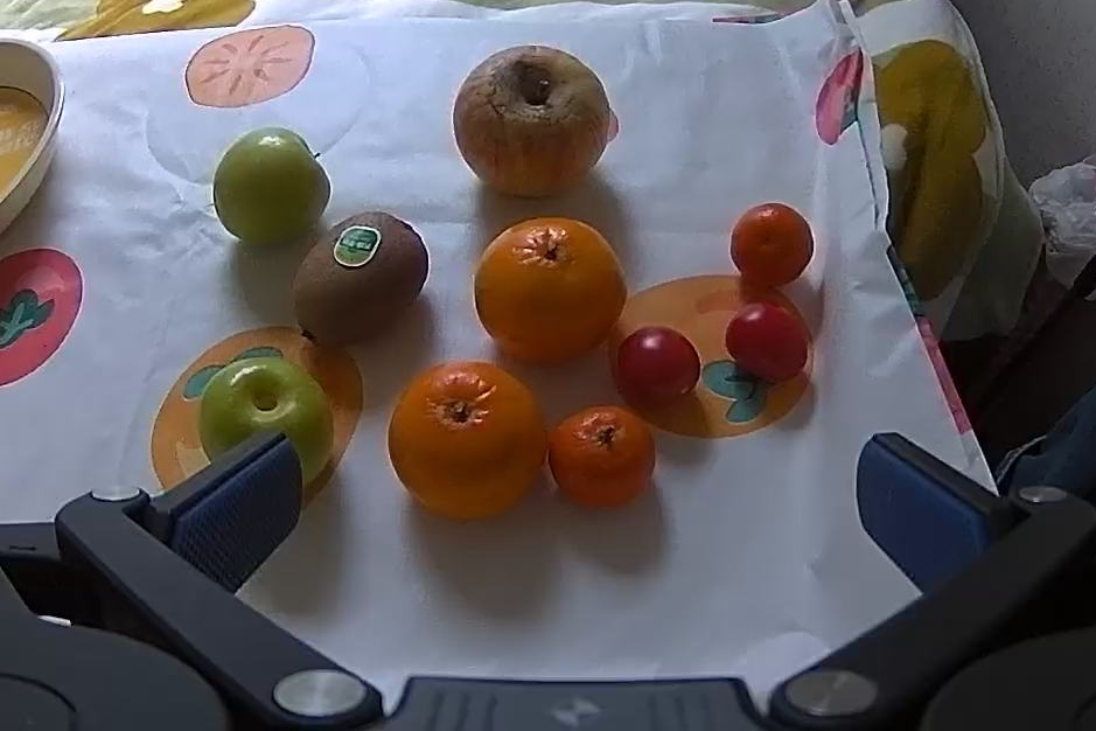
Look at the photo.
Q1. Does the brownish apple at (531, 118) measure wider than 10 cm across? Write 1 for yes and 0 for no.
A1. 0

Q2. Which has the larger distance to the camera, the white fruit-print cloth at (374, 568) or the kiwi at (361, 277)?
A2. The kiwi

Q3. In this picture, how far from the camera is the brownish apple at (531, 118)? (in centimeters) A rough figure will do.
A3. 39 cm

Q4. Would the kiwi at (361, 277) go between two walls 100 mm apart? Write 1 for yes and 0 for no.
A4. 1

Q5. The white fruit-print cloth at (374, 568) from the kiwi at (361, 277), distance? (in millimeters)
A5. 118 mm

